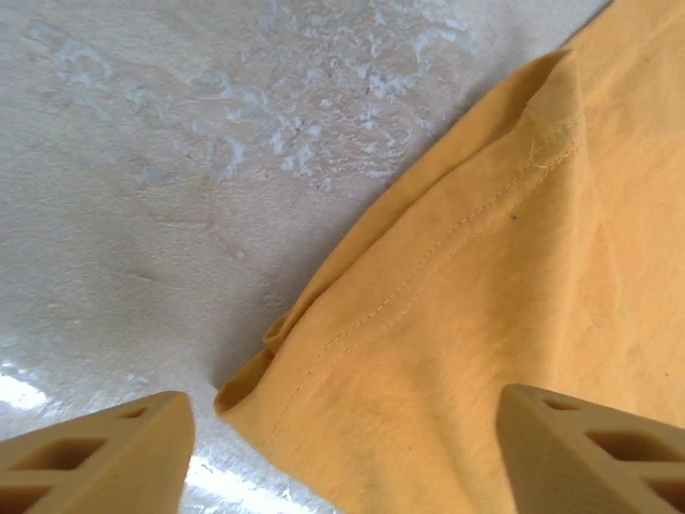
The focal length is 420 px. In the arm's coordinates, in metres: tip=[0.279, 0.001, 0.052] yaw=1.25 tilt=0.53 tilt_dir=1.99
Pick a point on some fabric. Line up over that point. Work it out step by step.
Fabric: at (521, 257)
Going straight down, the gripper lands at: (300, 362)
Gap right in the picture: about 0.076 m
Gap up in the picture: about 0.028 m
Picture right, in the arm's axes = (cos(yaw), sin(yaw)) = (cos(1.25), sin(1.25)) = (0.315, 0.949)
Picture up, in the arm's axes = (-sin(yaw), cos(yaw)) = (-0.949, 0.315)
Move = gap right * picture right + gap up * picture up = 0.076 * (0.315, 0.949) + 0.028 * (-0.949, 0.315) = (-0.003, 0.081) m
New position = tip + move = (0.279, 0.001) + (-0.003, 0.081) = (0.276, 0.082) m
Distance to move = sqrt((-0.003)^2 + 0.081^2) = 0.081 m
Lined up before the move (within 0.02 m)? 0.081 >= 0.02, so no
